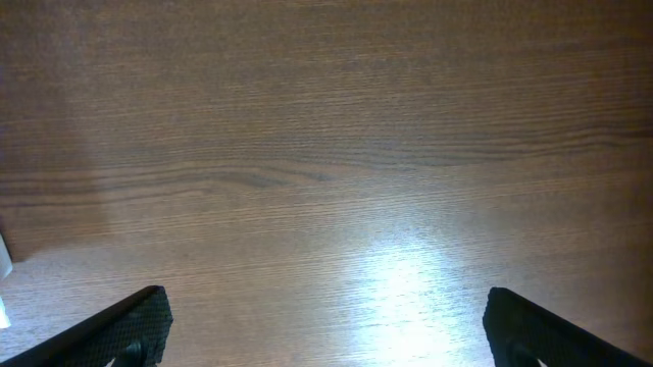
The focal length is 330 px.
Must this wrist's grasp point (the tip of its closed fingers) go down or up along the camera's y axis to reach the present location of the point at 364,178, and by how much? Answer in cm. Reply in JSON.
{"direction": "up", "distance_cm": 3.8}

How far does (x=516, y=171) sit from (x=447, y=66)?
11.7 centimetres

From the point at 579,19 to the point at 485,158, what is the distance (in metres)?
0.134

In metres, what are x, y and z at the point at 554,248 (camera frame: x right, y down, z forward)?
(0.228, 0.065, 0.324)

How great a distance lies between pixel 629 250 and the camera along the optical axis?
33.4cm

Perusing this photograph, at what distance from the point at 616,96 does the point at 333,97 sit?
0.834ft

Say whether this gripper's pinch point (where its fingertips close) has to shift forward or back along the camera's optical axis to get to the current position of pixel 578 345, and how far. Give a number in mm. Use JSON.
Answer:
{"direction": "back", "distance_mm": 33}

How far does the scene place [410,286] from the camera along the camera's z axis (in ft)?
1.045

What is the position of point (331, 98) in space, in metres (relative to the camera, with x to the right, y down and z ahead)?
(0.006, -0.068, 0.267)

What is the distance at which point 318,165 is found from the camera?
28.0 centimetres

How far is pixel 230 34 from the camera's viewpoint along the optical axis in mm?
247

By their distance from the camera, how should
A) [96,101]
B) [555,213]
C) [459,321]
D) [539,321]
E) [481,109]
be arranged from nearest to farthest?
[539,321] < [96,101] < [481,109] < [555,213] < [459,321]

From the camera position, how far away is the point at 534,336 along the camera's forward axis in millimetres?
73

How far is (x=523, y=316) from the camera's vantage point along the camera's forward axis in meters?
0.077

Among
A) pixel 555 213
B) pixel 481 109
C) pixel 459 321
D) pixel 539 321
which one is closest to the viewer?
pixel 539 321

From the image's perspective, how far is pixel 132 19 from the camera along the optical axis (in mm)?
239

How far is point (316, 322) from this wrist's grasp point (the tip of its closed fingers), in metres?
0.245

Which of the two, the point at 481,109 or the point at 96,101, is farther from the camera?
the point at 481,109

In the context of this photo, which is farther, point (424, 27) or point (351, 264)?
point (351, 264)

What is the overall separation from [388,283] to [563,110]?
0.221 m

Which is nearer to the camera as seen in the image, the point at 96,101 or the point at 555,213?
the point at 96,101

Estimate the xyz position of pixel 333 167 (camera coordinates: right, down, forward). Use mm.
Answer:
(8, -12, 282)

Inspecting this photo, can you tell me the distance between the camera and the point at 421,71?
0.882 feet

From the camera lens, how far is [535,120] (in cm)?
28.9

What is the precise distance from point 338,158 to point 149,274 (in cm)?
19.4

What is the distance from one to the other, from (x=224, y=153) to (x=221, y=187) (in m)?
0.029

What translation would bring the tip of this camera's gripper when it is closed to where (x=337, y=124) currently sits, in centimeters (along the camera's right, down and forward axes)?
(1.1, -8.2, 17.8)
